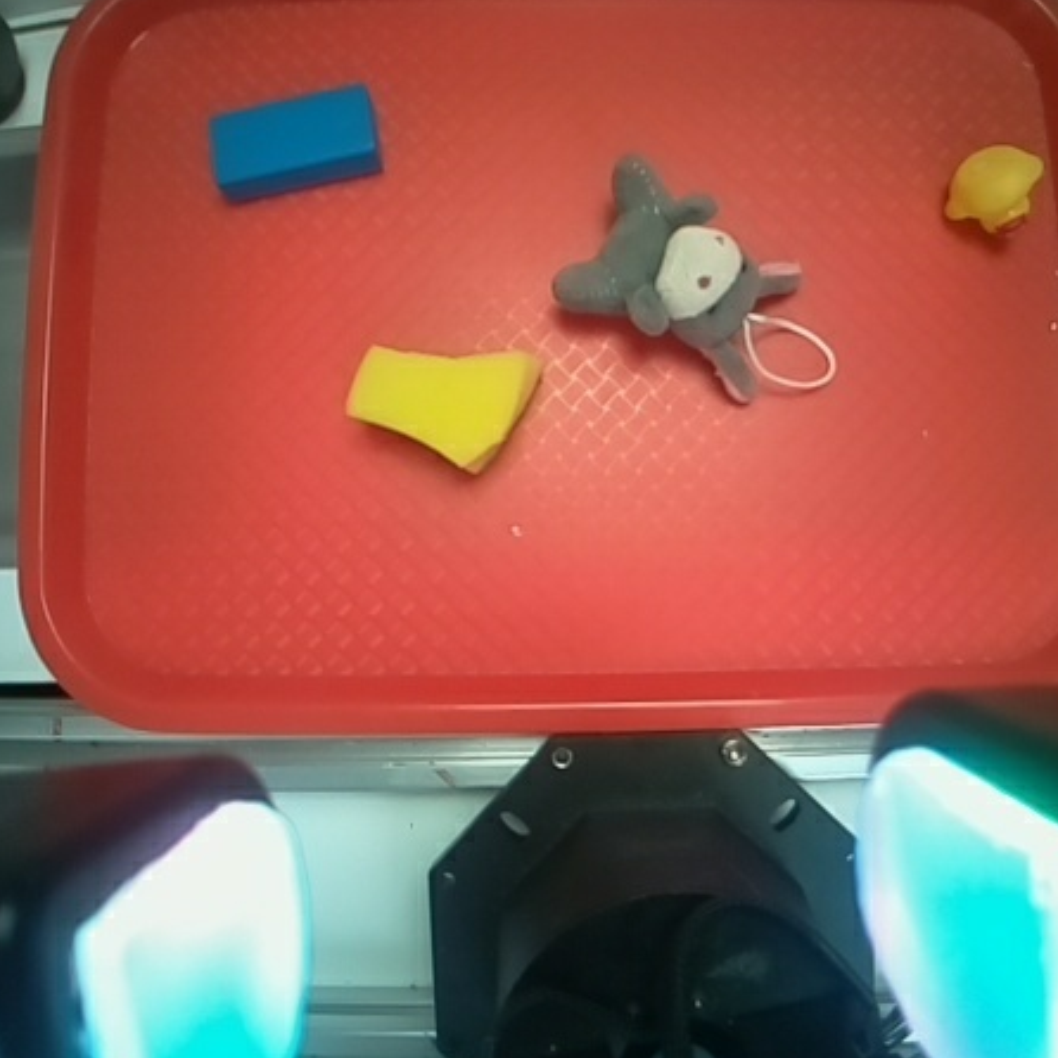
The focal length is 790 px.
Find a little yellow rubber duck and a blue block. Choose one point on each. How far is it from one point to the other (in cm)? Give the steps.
Little yellow rubber duck: at (997, 183), depth: about 27.8 cm
Blue block: at (292, 138), depth: about 28.8 cm
Difference in the image plane: about 26.3 cm
Depth difference = 28.8 - 27.8 = 1.0 cm
Distance = sqrt(difference in the image plane^2 + depth difference^2) = sqrt(26.3^2 + 1.0^2) = 26.3 cm
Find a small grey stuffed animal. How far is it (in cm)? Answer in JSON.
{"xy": [672, 271], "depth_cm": 27.5}
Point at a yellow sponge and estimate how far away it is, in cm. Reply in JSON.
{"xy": [442, 402], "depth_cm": 28.1}
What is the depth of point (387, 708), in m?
0.276
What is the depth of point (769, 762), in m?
0.277
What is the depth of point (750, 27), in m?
0.300
